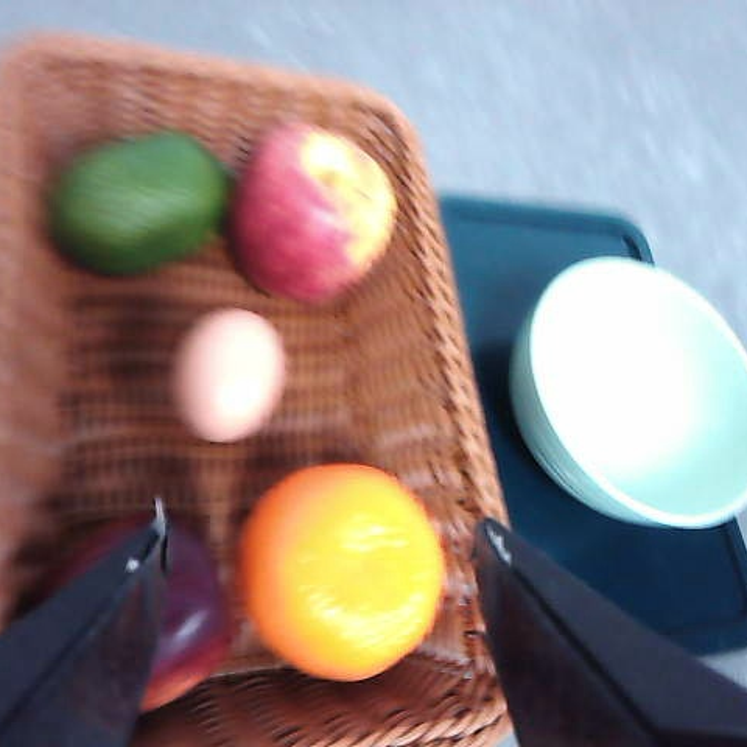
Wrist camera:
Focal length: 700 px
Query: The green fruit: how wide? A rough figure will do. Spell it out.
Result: Two inches.
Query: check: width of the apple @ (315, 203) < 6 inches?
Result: Yes.
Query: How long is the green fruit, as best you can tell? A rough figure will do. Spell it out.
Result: Three inches.
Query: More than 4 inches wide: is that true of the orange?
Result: No.
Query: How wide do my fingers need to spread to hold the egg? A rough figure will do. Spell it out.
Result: Two inches.
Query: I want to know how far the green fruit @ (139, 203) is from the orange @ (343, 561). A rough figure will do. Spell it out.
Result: Six inches.
